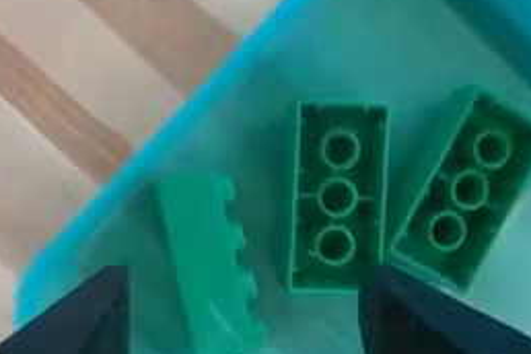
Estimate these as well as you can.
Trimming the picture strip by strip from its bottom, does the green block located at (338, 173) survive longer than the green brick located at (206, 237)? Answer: yes
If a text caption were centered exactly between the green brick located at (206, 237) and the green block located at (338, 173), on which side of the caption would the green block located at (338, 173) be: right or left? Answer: right
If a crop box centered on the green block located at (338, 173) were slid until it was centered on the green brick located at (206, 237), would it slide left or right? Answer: left
